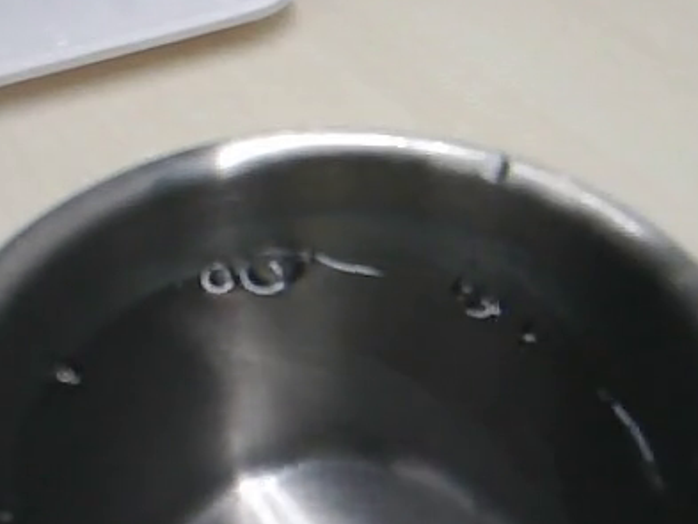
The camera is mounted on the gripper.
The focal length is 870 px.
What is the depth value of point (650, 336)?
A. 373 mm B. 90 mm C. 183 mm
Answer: B
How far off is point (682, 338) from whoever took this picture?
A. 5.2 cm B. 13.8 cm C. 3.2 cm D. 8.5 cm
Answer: D
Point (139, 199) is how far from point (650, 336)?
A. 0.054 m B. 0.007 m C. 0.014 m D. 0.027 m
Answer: A
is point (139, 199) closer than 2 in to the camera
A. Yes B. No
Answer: B
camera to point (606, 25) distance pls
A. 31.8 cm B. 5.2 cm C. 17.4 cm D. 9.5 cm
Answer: A
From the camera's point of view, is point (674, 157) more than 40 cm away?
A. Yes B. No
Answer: B
